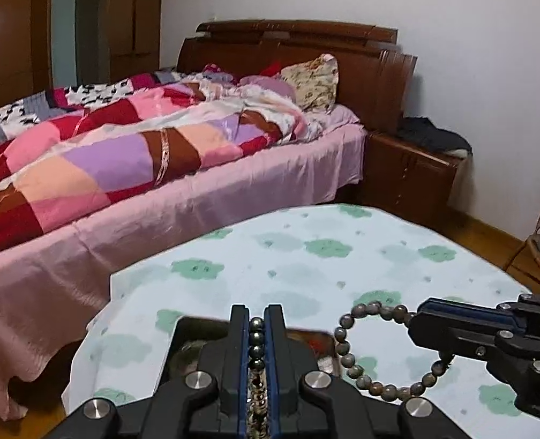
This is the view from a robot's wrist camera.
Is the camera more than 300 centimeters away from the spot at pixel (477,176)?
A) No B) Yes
A
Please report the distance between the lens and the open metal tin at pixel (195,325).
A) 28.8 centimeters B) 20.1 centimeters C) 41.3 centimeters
A
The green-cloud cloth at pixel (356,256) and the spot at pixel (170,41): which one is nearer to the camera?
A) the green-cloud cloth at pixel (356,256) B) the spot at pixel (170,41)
A
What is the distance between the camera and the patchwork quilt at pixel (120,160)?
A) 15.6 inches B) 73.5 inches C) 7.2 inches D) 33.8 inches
D
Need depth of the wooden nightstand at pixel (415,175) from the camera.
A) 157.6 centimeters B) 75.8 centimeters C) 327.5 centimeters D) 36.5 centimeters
A
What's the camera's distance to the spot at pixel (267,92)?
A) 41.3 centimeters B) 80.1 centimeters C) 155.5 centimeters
C
